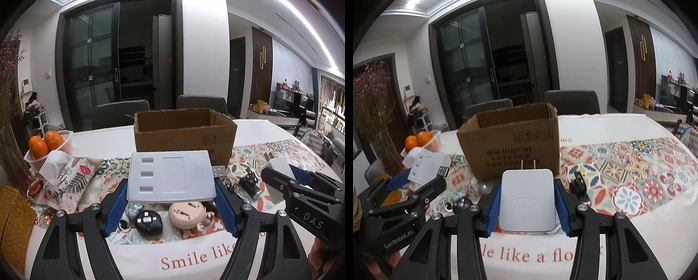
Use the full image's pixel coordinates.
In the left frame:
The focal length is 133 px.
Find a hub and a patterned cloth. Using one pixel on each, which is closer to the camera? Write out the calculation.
Hub: pixel (170, 176), depth: about 10.6 cm
Patterned cloth: pixel (280, 148), depth: about 45.9 cm
Compare the depths: 10.6 < 45.9
Answer: hub
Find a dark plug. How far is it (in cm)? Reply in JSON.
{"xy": [148, 222], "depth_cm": 21.0}
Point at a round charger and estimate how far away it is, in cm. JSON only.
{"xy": [186, 214], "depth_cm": 21.6}
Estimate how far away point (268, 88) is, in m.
2.212
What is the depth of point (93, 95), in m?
1.328
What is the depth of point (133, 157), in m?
0.116
